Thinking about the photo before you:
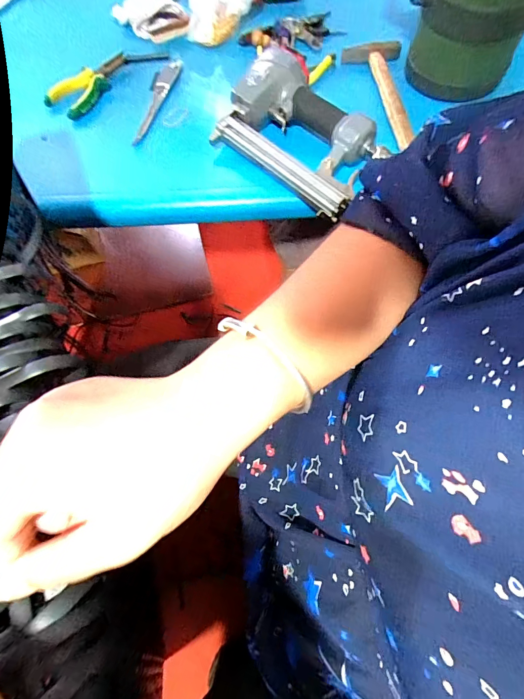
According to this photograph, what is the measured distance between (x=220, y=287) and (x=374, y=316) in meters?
0.814

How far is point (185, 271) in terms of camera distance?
1.039 metres

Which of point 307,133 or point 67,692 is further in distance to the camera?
point 307,133

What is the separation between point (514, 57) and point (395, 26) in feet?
0.764

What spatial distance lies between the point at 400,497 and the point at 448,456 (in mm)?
34

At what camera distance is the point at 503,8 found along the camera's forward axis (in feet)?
1.403

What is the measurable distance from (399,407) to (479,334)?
1.95 inches

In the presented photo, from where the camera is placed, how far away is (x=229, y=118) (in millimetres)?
479

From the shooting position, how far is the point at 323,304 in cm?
19.2

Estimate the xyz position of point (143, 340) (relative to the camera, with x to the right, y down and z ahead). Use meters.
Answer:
(-0.329, -0.025, 0.968)

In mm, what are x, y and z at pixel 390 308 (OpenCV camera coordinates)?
(78, -25, 210)

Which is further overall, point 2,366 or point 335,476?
point 335,476

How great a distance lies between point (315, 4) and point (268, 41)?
0.212 meters

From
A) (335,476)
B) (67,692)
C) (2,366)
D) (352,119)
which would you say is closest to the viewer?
(67,692)

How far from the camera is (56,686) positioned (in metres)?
0.154

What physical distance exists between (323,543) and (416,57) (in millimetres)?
661

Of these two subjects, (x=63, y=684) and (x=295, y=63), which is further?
(x=295, y=63)

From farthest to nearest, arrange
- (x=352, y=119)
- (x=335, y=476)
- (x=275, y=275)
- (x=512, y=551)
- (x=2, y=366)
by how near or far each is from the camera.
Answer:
(x=275, y=275) > (x=352, y=119) > (x=335, y=476) > (x=2, y=366) > (x=512, y=551)

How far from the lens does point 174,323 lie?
0.983 m

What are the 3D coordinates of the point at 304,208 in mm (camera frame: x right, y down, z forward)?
(59, -194, 478)

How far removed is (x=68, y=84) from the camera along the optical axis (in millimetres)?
541

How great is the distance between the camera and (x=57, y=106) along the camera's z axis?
544 mm

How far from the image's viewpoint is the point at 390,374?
7.64 inches
